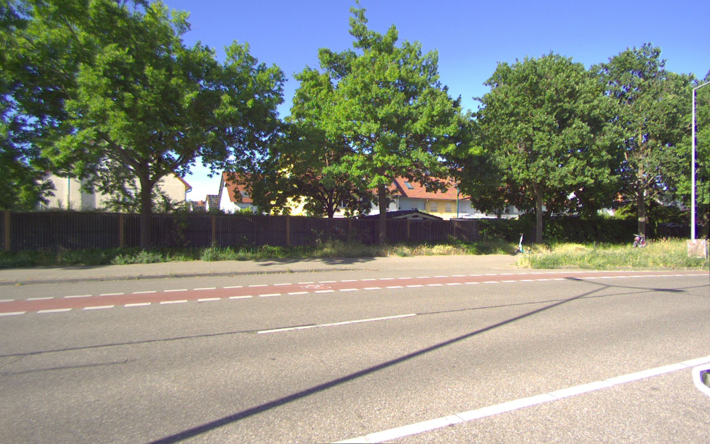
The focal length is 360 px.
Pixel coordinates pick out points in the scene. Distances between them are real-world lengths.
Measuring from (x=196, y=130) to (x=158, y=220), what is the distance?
653 cm

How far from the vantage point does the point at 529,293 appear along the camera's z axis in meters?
8.76

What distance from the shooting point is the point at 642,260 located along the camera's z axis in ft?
55.6

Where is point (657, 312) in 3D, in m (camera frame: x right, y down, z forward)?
(5.54, 1.57, 6.73)

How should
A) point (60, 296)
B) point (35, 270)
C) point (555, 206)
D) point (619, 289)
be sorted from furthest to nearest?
point (555, 206)
point (35, 270)
point (619, 289)
point (60, 296)

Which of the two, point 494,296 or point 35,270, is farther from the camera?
point 35,270

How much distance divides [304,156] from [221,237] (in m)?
6.24

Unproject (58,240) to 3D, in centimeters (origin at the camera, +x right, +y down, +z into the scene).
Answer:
(-1311, 65, 1597)

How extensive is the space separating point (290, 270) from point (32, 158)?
35.9ft

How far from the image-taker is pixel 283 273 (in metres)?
12.8

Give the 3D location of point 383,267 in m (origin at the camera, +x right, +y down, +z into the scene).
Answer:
(1.04, 1.68, 14.88)

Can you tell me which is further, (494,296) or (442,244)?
(442,244)

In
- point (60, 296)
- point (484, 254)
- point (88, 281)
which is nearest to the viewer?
point (60, 296)

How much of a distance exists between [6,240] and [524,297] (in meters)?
19.6

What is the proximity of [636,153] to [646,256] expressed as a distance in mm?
17954

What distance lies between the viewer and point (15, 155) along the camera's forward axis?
538 inches

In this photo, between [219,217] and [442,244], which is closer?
[219,217]

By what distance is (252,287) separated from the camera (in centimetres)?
959

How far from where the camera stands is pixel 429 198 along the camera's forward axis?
5045 cm

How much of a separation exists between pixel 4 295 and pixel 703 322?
13.9 m

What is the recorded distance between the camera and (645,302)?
765 centimetres

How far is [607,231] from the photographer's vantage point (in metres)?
34.7

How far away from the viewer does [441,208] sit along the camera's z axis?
169 feet
